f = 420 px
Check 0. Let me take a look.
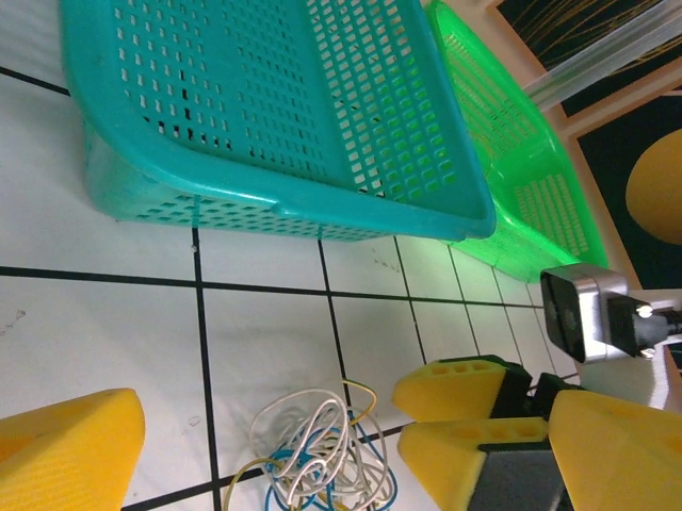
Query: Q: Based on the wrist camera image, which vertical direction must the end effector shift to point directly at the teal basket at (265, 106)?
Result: up
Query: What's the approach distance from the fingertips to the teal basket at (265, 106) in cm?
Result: 26.8
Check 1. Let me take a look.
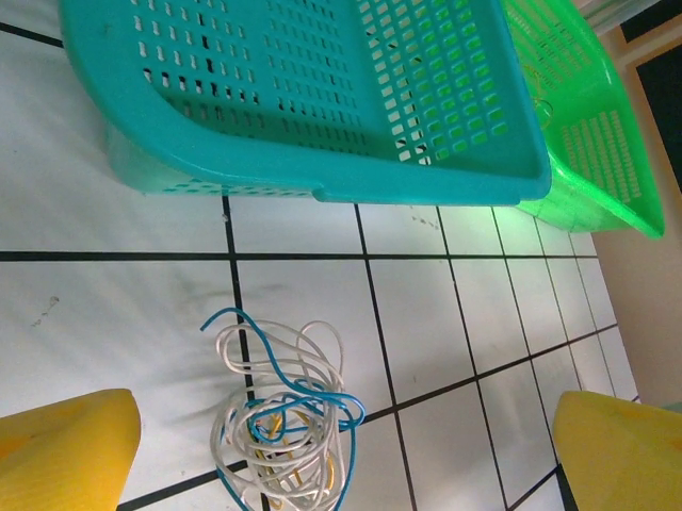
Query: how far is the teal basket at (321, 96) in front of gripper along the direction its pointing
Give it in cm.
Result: 24.5
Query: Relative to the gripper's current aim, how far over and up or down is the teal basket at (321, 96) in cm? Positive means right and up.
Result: -1.5, 4.3
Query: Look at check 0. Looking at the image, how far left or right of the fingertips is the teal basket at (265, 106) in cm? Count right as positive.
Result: -5.9
